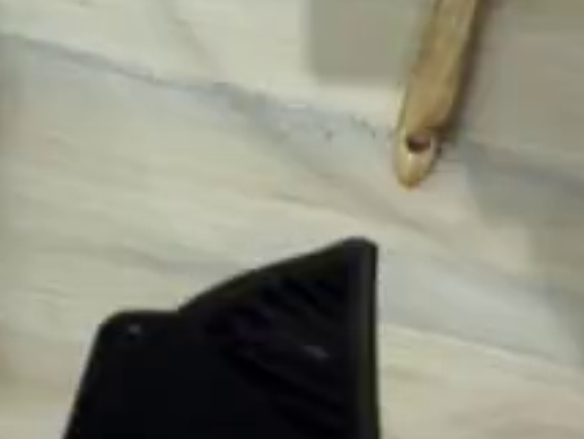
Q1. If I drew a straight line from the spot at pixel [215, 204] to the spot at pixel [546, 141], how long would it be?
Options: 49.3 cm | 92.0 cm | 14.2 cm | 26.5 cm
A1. 14.2 cm

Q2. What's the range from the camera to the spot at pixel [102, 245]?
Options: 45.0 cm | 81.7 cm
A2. 45.0 cm

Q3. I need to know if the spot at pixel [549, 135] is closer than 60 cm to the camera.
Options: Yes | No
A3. Yes

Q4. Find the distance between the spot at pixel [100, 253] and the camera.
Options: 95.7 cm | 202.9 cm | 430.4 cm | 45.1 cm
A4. 45.1 cm

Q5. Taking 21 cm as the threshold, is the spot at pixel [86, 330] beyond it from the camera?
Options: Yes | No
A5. Yes

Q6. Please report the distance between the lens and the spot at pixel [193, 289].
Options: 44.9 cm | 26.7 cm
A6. 44.9 cm

